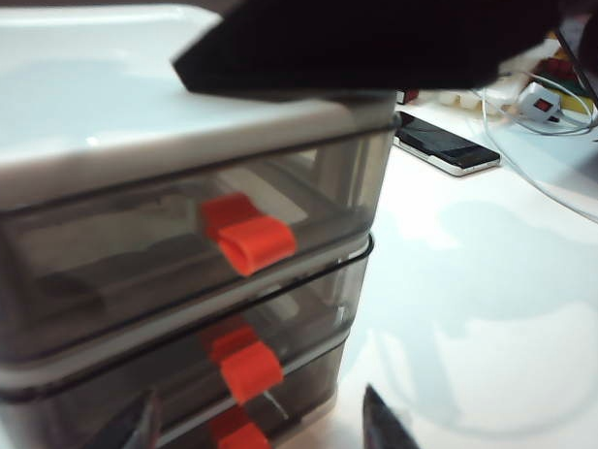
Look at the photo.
How far is the spot at (59,240) from me, looking through this camera? Roughly is fine. Reply in plain English. -> Measured from the camera, the spot at (59,240) is 10 cm away.
What depth does the camera see the spot at (330,149) at? Roughly is fine. Reply in plain English. -> The image puts the spot at (330,149) at a depth of 14 cm.
Which of the spot at (54,216) or the spot at (430,108) is the shorter distance from the camera? Reply in plain English. -> Of the spot at (54,216) and the spot at (430,108), the camera is closer to the spot at (54,216).
Please report the distance between the lens and the spot at (335,364). Roughly is fine. Reply in plain English. -> From where the picture was taken, the spot at (335,364) is about 21 cm away.
What distance separates the spot at (324,375) from the camera? Roughly is fine. Reply in plain English. -> In this image, the depth of the spot at (324,375) is roughly 21 cm.
Tell me the distance from the viewpoint to the spot at (110,297). Roughly is fine. Reply in plain English. -> The camera sees the spot at (110,297) at a depth of 11 cm.
If you stretched a string from the spot at (110,297) straight to the spot at (430,108), how long would it be? Roughly is fine. Reply in plain English. -> The direct distance between the spot at (110,297) and the spot at (430,108) works out to 60 cm.
How far would I have to move to get from the spot at (54,216) to the spot at (330,149) in a straight line? Roughly is fine. Reply in plain English. -> The estimated distance from the spot at (330,149) to the spot at (54,216) is 8 cm.
